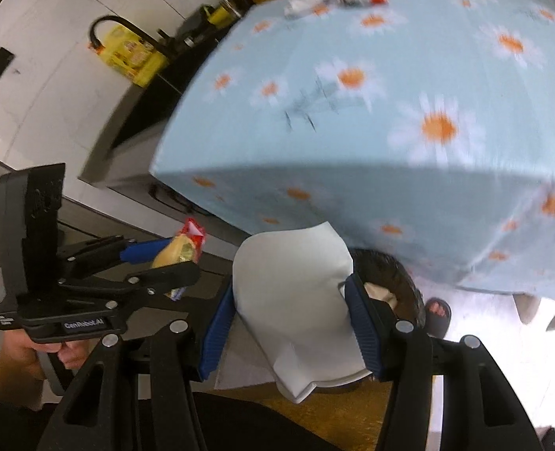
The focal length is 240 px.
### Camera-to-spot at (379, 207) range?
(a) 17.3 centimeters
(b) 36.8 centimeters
(a) 17.3 centimeters

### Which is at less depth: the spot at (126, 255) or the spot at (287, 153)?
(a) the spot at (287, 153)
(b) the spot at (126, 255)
(a) the spot at (287, 153)

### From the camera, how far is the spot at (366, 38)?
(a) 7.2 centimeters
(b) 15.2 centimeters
(b) 15.2 centimeters

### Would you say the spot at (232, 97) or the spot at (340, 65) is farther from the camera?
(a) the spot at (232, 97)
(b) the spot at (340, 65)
(a) the spot at (232, 97)

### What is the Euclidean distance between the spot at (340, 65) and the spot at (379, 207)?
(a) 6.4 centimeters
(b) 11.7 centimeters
(b) 11.7 centimeters

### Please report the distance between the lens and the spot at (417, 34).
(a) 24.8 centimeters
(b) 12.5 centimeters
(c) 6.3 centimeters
(b) 12.5 centimeters

